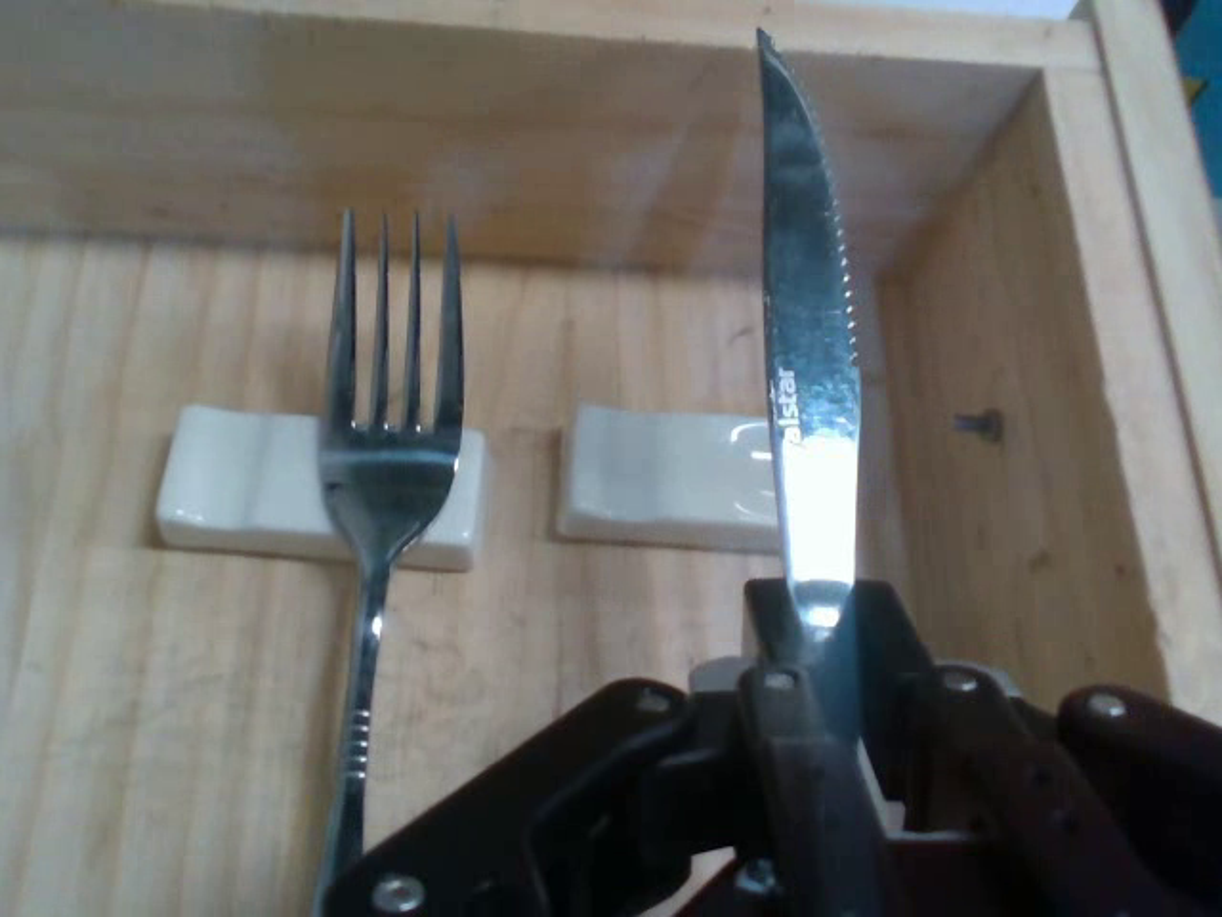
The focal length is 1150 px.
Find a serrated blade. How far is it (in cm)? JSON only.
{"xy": [808, 314], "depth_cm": 18.7}
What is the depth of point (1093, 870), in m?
0.098
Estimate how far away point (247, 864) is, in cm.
25.5
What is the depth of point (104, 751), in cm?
26.2
